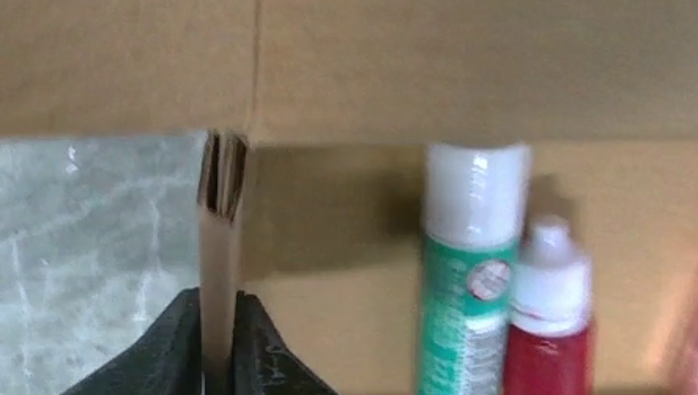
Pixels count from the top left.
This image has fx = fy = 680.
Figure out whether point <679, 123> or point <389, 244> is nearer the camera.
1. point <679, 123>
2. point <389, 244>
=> 1. point <679, 123>
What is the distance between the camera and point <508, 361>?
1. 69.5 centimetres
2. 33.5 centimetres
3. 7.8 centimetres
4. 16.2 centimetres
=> 4. 16.2 centimetres
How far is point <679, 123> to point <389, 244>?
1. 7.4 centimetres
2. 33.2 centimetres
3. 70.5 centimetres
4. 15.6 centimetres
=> 1. 7.4 centimetres
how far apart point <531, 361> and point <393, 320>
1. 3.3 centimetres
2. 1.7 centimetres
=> 1. 3.3 centimetres
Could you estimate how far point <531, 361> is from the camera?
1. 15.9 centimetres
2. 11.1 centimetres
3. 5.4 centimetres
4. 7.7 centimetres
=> 1. 15.9 centimetres
